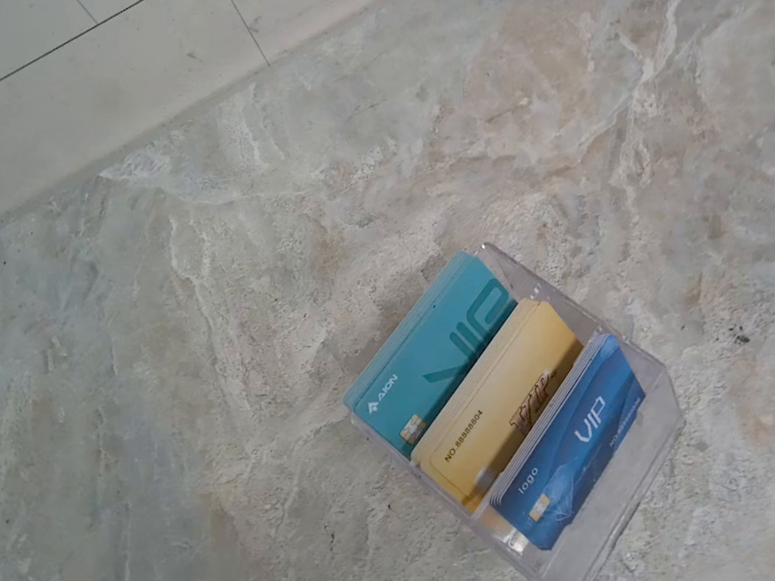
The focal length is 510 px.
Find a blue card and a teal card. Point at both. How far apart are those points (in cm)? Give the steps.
Blue card: pixel (576, 445), depth ≈ 23.3 cm
Teal card: pixel (433, 349), depth ≈ 23.3 cm
Gap across the image ≈ 7.7 cm
Depth gap = 23.3 − 23.3 = 0.0 cm
Distance = √(gap across the image² + depth gap²) = √(7.7² + 0.0²) = 7.7 cm
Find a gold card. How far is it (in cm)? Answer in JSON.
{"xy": [505, 404], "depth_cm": 23.0}
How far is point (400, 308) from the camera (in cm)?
32.3
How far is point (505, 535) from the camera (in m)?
0.223
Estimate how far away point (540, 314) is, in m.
0.234
